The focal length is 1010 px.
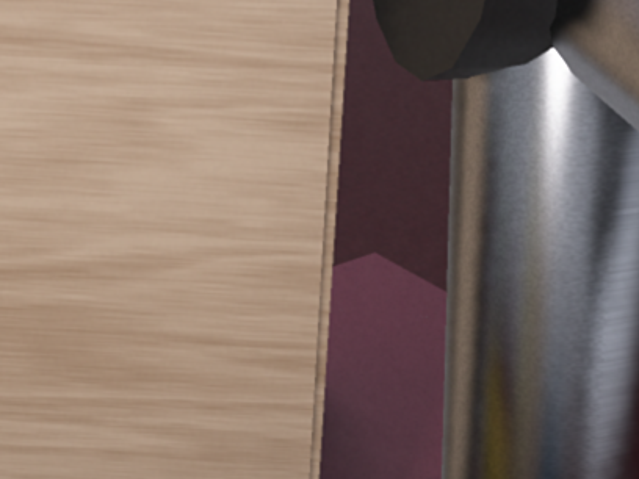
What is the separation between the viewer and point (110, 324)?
0.438 m

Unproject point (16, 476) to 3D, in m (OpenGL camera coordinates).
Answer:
(-0.146, -0.114, -0.476)

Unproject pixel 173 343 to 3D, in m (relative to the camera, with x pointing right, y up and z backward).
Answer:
(-0.065, -0.046, -0.442)

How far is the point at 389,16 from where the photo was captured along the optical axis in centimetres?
36.8

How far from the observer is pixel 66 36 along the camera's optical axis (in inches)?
15.12

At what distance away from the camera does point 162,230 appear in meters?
0.418

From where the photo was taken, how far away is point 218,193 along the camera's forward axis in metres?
0.411

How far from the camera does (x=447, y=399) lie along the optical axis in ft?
1.293

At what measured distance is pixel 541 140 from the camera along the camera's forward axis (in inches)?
13.15

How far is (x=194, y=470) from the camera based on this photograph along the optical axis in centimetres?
47.2

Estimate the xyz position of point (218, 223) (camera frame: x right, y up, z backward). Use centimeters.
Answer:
(-4.2, 0.7, -41.6)

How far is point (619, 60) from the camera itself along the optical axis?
28.6 cm
